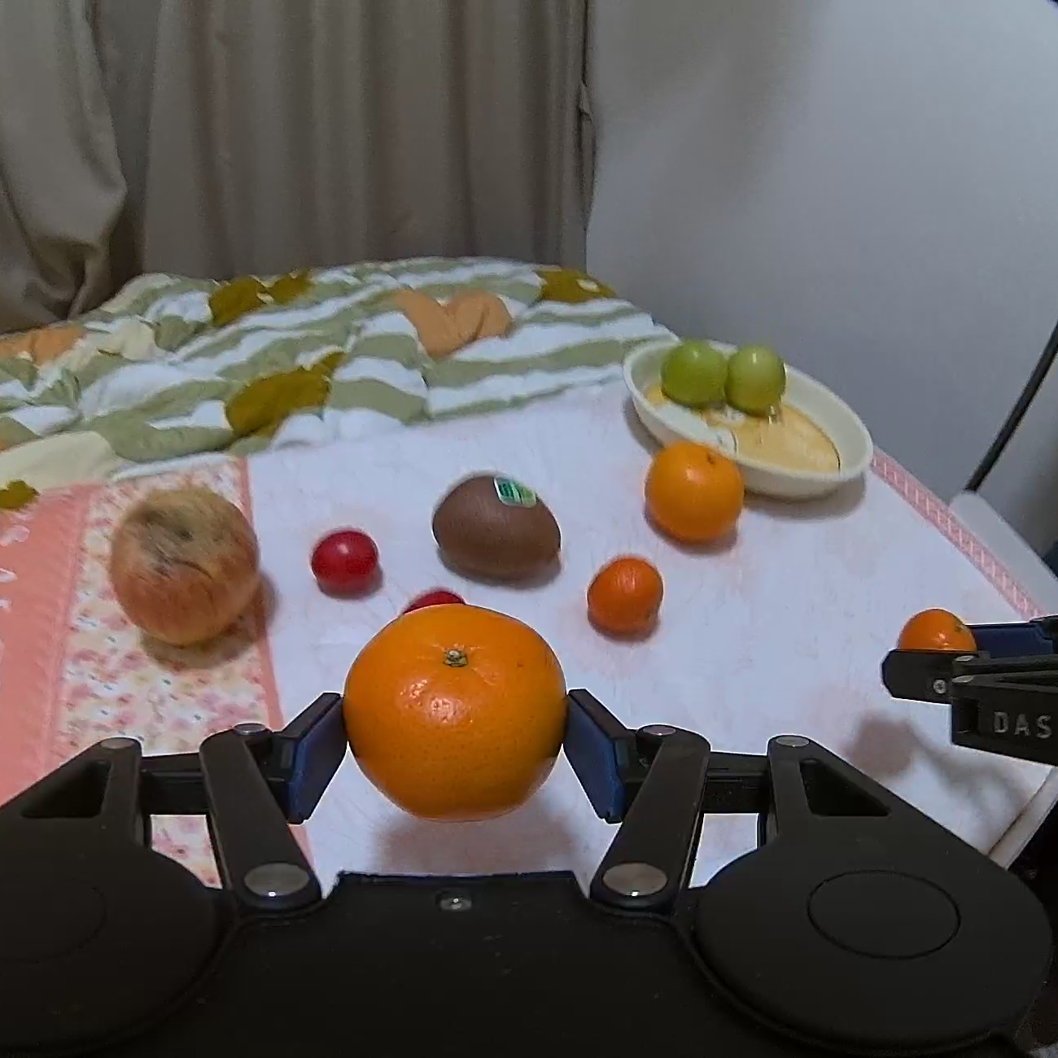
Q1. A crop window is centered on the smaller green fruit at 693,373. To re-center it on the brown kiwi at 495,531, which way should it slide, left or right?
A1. left

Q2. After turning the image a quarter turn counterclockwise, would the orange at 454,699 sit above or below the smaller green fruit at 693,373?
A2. below

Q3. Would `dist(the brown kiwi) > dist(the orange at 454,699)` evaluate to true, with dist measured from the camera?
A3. yes

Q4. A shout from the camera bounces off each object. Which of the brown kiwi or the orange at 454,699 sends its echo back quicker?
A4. the orange

